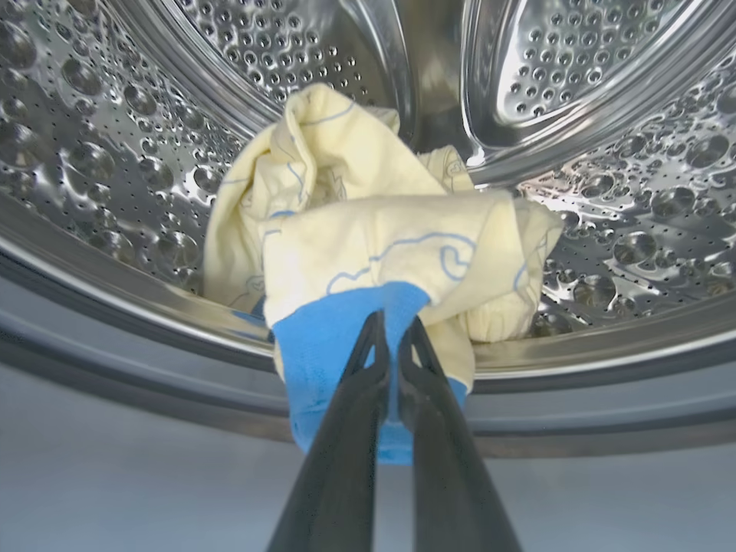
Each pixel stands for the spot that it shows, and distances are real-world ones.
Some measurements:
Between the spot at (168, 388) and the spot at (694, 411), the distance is 17.6 centimeters.
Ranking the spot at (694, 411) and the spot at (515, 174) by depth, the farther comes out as the spot at (515, 174).
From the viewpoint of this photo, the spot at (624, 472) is 11.7 centimeters away.
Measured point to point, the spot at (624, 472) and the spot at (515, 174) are 32.1 centimeters apart.
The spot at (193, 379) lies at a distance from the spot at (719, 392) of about 17.7 centimeters.
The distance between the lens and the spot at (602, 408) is 13.1 centimeters.
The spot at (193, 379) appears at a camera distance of 13.6 centimeters.
